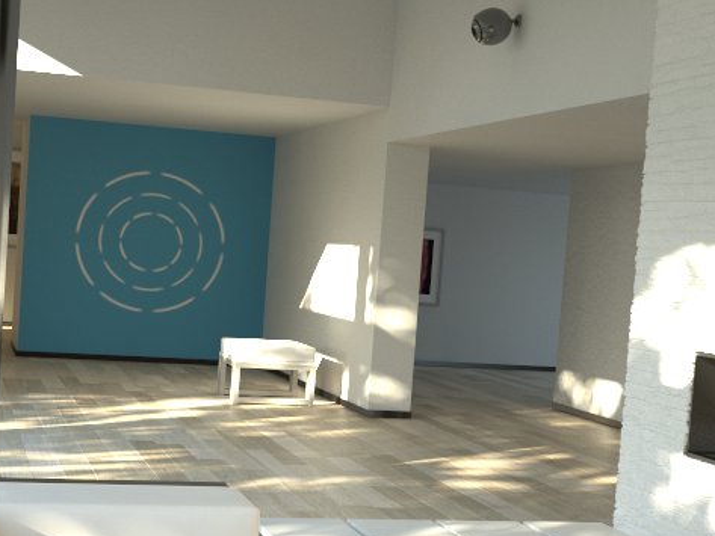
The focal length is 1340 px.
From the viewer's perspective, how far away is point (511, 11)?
750 centimetres

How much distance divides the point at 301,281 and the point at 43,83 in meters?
3.03

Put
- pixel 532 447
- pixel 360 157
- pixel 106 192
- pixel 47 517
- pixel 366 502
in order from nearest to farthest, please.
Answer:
pixel 47 517, pixel 366 502, pixel 532 447, pixel 360 157, pixel 106 192

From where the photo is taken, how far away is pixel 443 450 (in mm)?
8134

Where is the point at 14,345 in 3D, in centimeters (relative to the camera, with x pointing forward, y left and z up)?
(1269, 328, -74)

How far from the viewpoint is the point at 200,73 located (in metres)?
9.08

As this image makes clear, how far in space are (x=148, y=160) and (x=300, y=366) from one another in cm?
342

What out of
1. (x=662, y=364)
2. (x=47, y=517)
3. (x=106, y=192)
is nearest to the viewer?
(x=47, y=517)

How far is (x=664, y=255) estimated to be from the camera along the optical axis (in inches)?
214

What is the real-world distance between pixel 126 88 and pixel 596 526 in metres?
5.89

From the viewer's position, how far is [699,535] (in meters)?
5.03

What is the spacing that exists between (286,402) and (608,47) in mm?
4372

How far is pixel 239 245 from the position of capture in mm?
12691

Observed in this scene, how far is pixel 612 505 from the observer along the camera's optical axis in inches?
263

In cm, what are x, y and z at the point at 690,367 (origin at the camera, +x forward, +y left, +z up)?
(518, -128, -38)

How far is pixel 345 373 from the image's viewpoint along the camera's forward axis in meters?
10.1

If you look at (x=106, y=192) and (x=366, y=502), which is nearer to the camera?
(x=366, y=502)

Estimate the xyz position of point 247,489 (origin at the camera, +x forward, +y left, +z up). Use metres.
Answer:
(6.34, 0.53, -1.06)

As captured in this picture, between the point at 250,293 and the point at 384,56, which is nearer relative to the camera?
the point at 384,56

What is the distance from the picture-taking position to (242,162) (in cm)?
1268

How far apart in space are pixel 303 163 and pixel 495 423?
3.22 meters

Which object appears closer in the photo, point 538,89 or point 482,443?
point 538,89

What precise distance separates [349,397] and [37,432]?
9.53ft
